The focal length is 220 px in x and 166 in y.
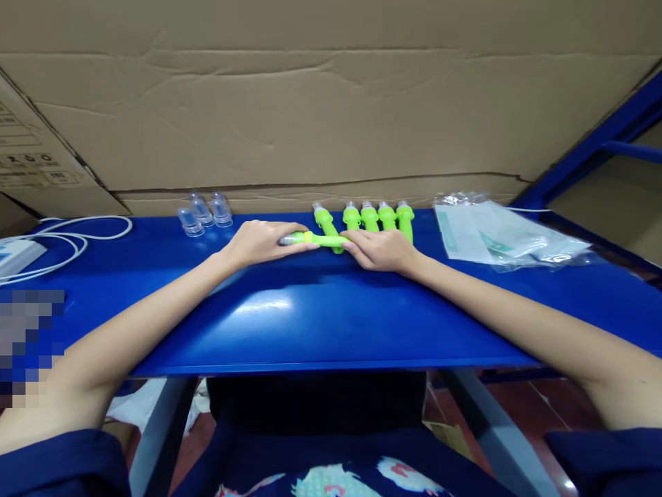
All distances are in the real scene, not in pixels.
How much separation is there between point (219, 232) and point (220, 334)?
316 millimetres

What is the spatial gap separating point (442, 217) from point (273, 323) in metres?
0.44

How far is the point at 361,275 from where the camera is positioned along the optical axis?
0.36m

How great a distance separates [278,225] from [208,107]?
256 millimetres

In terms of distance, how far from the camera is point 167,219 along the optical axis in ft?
1.51

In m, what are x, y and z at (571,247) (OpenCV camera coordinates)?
(0.373, -0.001, 0.435)

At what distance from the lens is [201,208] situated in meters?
0.40

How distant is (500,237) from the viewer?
1.537 feet

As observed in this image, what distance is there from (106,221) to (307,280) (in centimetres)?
47.2

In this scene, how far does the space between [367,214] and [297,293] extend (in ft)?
0.86

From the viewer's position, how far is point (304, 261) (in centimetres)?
37.1

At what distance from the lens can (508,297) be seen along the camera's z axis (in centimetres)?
30.4

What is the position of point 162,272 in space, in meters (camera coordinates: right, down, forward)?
(-0.336, 0.063, 0.378)

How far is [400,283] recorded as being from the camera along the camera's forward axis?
1.148ft

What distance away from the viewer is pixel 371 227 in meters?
0.45

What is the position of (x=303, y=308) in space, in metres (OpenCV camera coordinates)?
(-0.040, 0.110, 0.300)

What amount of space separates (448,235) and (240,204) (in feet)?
1.43

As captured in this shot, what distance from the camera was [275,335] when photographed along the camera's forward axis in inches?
10.60
